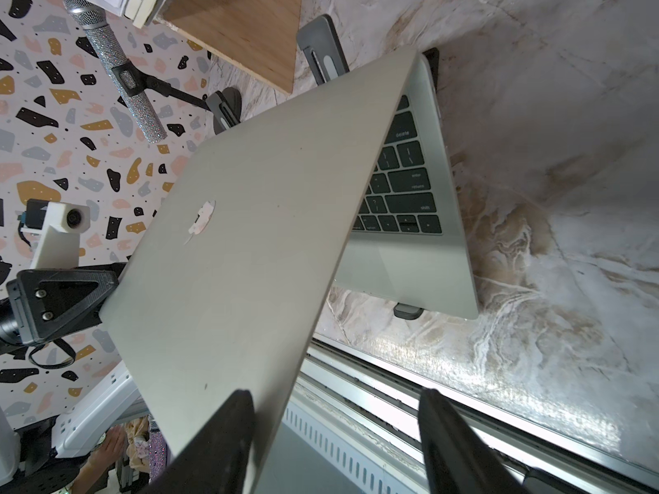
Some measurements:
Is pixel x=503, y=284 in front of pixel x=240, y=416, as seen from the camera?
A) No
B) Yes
A
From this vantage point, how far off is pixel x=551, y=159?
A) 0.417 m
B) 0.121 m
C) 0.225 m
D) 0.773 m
C
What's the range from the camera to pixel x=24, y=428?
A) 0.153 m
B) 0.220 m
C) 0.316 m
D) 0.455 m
D
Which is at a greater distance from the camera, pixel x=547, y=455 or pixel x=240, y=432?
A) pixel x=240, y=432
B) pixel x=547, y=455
B
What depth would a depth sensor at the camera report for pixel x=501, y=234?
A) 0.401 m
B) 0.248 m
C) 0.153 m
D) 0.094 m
B
